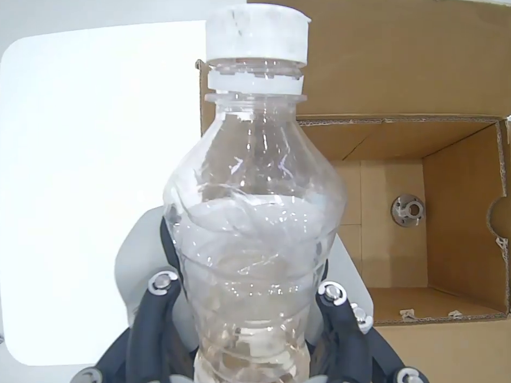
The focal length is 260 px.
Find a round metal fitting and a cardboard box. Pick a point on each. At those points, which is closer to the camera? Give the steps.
Round metal fitting: pixel (408, 208), depth ≈ 44.7 cm
Cardboard box: pixel (413, 87), depth ≈ 24.7 cm
Comparison: 24.7 < 44.7
Answer: cardboard box
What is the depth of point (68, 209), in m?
0.435
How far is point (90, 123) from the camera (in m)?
0.440
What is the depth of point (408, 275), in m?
0.450
